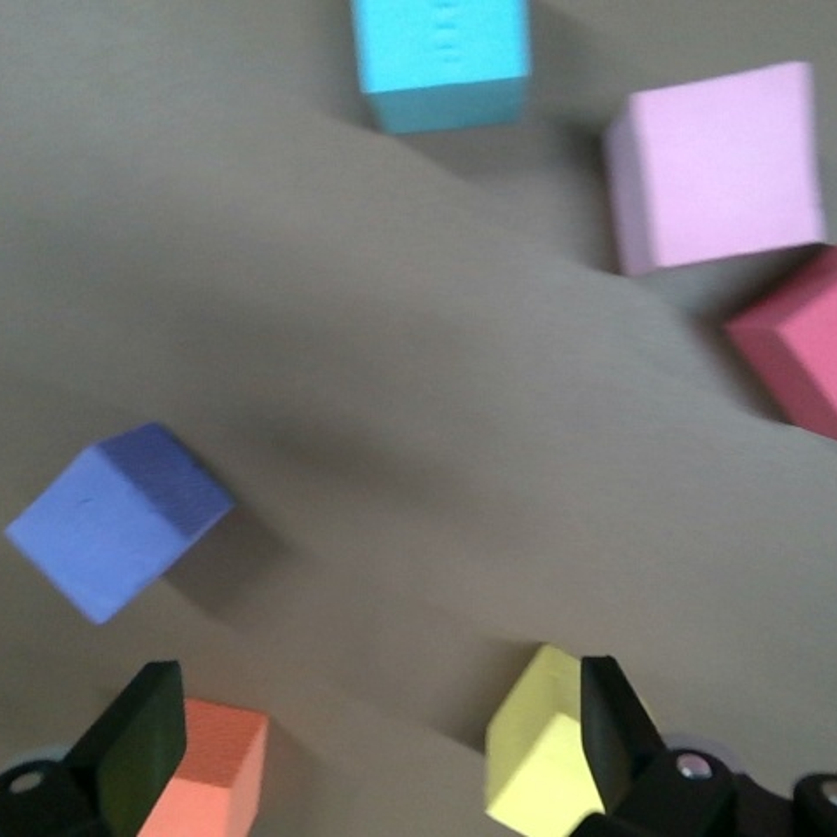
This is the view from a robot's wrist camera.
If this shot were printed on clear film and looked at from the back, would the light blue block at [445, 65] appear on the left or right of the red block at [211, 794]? left
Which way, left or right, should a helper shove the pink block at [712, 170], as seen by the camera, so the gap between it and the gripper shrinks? left
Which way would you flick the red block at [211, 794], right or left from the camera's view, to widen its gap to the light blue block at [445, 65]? left
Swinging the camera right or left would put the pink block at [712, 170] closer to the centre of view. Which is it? right
